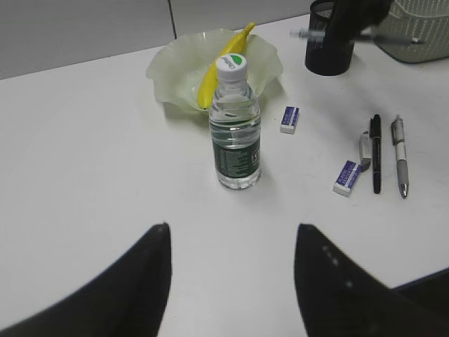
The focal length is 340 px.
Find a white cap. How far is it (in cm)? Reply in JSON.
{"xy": [231, 64], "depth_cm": 33.2}
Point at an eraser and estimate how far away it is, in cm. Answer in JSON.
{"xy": [351, 170], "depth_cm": 43.9}
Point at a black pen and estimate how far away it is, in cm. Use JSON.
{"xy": [374, 124], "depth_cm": 49.2}
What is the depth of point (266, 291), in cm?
35.5
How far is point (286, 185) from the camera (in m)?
0.44
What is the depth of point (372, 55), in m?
0.63
